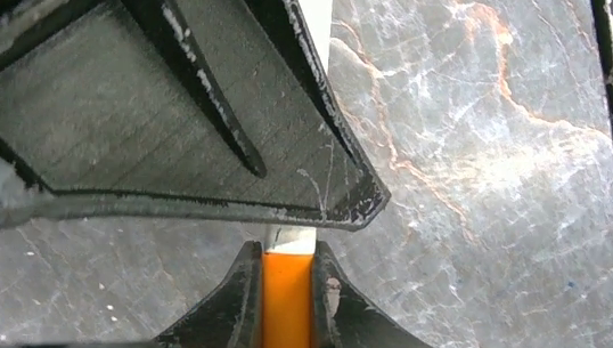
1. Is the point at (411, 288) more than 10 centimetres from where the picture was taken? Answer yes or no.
yes
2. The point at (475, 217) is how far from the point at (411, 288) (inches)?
2.0 inches
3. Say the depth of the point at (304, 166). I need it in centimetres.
11.2 centimetres
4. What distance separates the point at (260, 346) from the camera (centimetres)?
10.4 centimetres
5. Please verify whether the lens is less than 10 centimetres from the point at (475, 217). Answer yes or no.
no
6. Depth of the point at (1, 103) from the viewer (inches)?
3.0 inches
